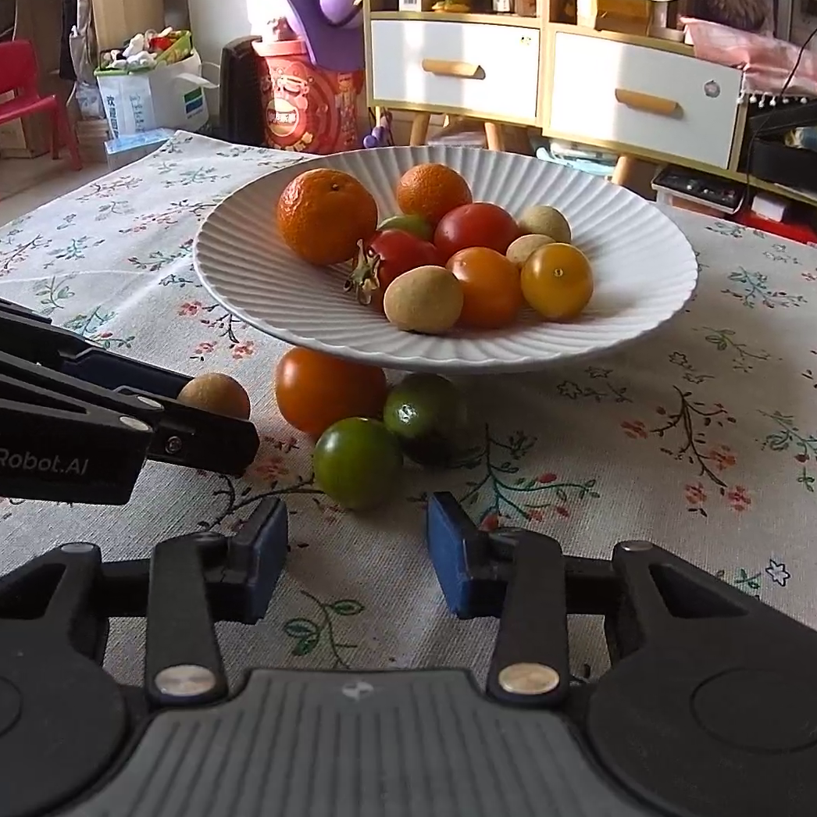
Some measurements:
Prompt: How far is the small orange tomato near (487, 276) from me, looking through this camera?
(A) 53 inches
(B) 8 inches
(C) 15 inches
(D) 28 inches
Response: (B)

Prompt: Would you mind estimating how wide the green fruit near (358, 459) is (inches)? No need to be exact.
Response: 1 inch.

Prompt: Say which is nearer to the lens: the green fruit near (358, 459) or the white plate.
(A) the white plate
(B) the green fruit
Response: (B)

